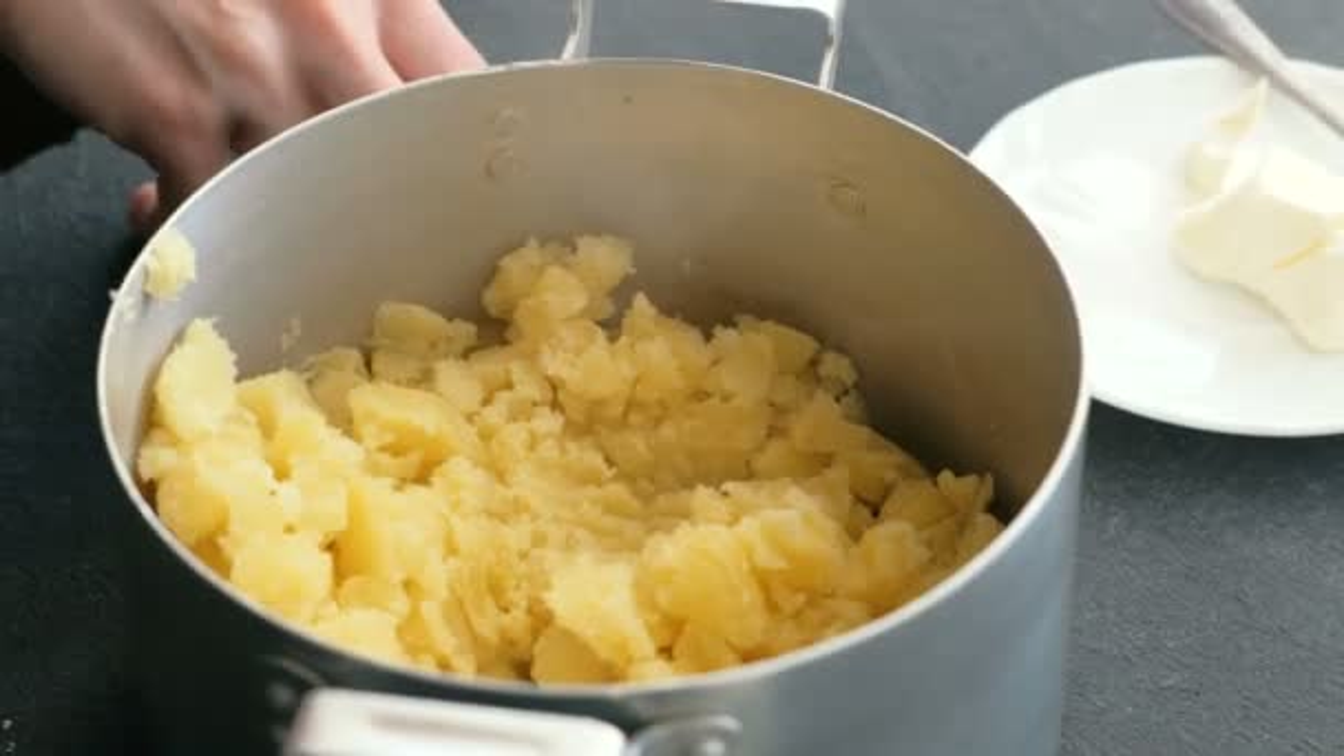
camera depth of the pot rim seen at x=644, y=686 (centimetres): 54.4
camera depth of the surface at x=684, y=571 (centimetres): 66.3
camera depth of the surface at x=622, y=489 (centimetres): 74.7
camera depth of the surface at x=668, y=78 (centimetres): 74.7
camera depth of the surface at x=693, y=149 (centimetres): 76.8
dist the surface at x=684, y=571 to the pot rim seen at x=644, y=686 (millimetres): 120
